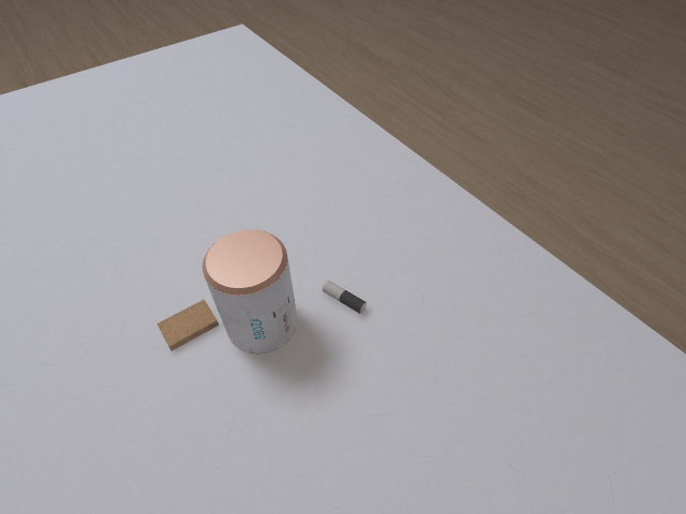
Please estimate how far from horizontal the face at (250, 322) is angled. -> 90°
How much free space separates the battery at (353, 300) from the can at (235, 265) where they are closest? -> 3.6 centimetres
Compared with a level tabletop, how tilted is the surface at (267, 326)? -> 90°
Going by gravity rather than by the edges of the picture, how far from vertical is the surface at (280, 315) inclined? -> 0°
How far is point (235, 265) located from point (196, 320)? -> 11.7 centimetres
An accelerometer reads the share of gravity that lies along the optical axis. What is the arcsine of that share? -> 50°
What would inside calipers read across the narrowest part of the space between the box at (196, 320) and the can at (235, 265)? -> 0.8 centimetres
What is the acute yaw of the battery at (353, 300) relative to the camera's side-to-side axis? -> 36°
